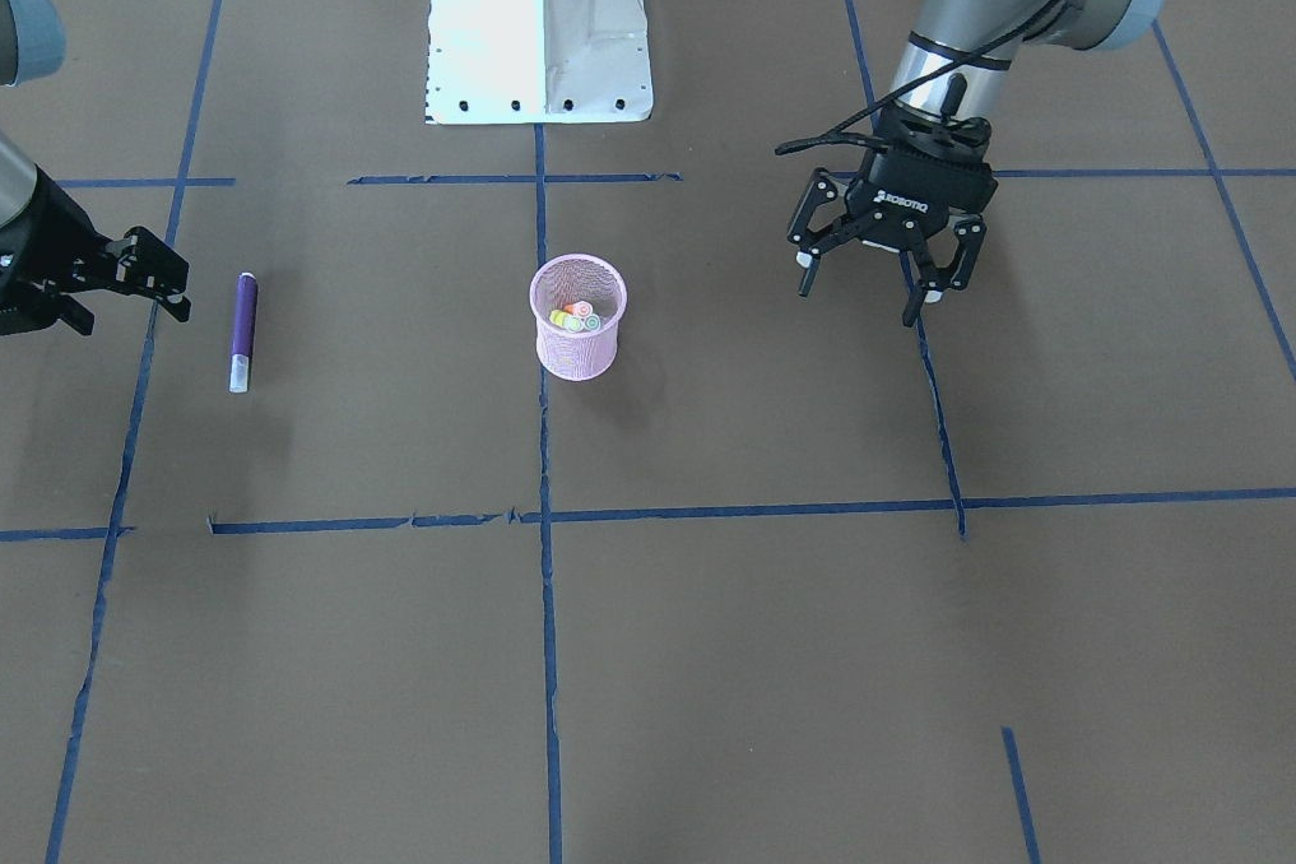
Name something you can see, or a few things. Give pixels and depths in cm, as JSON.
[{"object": "purple highlighter pen", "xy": [245, 329], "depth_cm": 88.8}]
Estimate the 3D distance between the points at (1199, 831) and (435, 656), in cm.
67.2
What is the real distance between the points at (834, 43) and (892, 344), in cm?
43.1
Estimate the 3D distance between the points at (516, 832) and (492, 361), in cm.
43.7
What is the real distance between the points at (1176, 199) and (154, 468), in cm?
114.6
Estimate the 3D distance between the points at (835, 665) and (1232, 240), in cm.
69.9
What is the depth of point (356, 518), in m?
0.83
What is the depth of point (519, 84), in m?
1.03
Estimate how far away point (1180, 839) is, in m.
0.75
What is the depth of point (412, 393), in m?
0.88
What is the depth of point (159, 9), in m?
1.07
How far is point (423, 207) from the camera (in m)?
0.97
